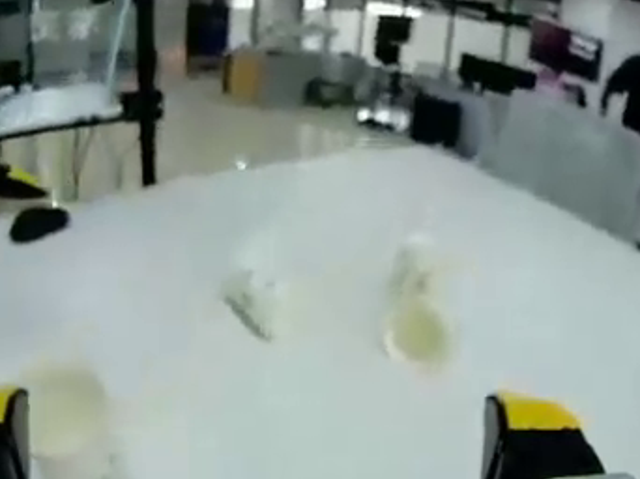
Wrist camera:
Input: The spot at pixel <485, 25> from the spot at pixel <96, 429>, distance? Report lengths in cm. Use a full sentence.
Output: The distance of the spot at pixel <485, 25> from the spot at pixel <96, 429> is about 624.1 centimetres.
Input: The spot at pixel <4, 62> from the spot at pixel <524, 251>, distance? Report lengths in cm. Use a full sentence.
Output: The distance of the spot at pixel <4, 62> from the spot at pixel <524, 251> is about 723.3 centimetres.
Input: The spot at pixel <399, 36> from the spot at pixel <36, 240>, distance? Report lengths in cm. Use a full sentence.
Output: The distance of the spot at pixel <399, 36> from the spot at pixel <36, 240> is about 471.5 centimetres.
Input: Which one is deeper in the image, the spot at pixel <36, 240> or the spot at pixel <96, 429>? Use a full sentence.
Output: Of the spot at pixel <96, 429> and the spot at pixel <36, 240>, the one farther from the camera is the spot at pixel <36, 240>.
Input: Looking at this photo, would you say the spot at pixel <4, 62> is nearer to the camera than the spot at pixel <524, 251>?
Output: no
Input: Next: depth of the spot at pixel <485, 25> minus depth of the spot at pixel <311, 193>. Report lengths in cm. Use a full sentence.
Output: The camera's distance to the spot at pixel <485, 25> is greater than its distance to the spot at pixel <311, 193> by 411.9 centimetres.
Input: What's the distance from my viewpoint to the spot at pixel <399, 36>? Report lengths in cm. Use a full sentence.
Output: Along the camera's viewing axis, the spot at pixel <399, 36> is 426.2 centimetres out.
